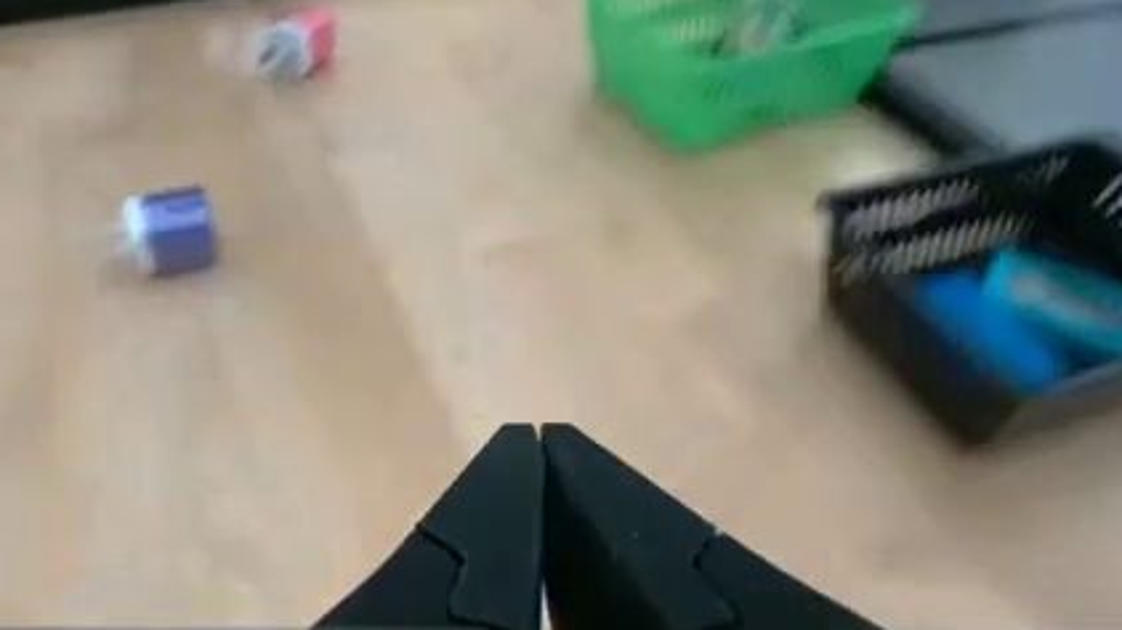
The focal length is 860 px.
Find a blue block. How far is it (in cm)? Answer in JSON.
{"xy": [166, 216], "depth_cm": 36.6}
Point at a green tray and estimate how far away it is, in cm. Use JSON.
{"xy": [740, 14], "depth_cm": 49.3}
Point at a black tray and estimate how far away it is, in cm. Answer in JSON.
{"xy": [1070, 200], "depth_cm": 38.5}
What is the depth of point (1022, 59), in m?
2.297
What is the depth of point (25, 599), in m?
0.272
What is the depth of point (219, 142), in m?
0.459
